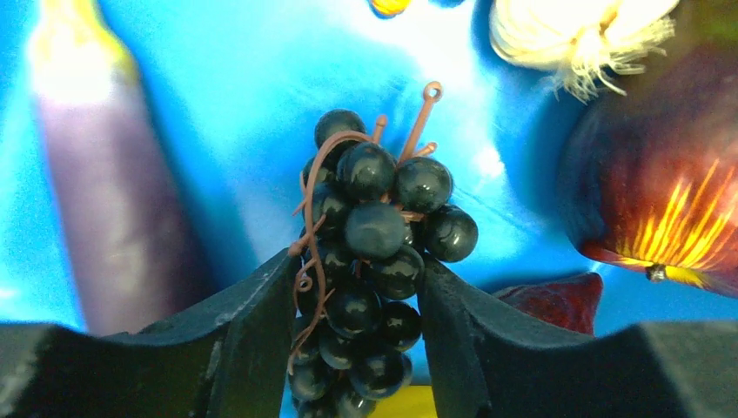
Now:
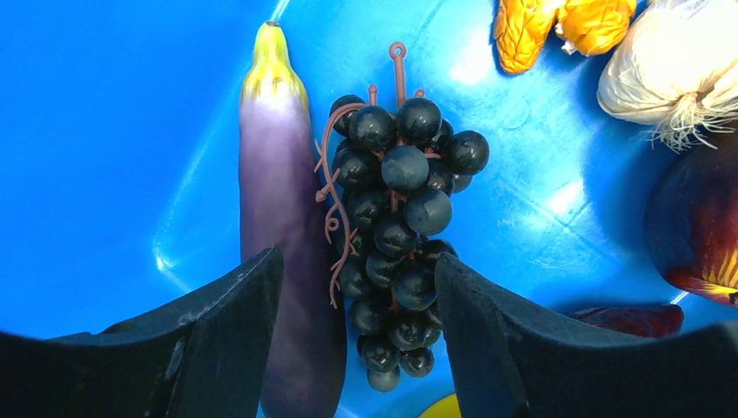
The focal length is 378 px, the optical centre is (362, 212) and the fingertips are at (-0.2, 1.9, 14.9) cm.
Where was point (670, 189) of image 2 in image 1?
[578, 147]
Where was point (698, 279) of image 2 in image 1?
[612, 253]
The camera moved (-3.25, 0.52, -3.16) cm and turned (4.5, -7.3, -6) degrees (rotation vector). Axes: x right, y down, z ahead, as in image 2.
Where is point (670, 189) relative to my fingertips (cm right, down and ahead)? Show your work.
Same point in image 1: (578, 147)
Lens distortion: small, but the parallax is too slight for a reliable depth
Depth by eye ≈ 13.9 cm
Right of the camera ≈ 11.5 cm
Down from the camera ≈ -0.9 cm
Offset = (right, down, depth) − fingertips = (11.5, -0.9, 13.9) − (-0.2, 1.9, 14.9) = (11.7, -2.8, -1.0) cm
Between the fingers? no
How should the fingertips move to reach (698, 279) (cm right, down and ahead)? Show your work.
Same point in image 1: (612, 253)
Lens distortion: small
Corrected for the turn = (612, 253) rotated by (-4.5, 7.3, 6) degrees = (684, 321)
Parallax in y = 321 − 279 = 42 px
Pixels from centre = 321 − 212 = 109 px
Depth = (focal length × move down − pixels from centre × move ahead) ÷ parallax = (378 × 0.52 − 109 × (-3.16)) ÷ 42 = (196.56 − (-344.44)) ÷ 42 = 541 ÷ 42 = 12.9 cm
Right of the camera ≈ 11.7 cm
Down from the camera ≈ 2.3 cm
Offset = (right, down, depth) − fingertips = (11.7, 2.3, 12.9) − (-0.2, 1.9, 14.9) = (11.9, 0.4, -2.0) cm
Between the fingers? no
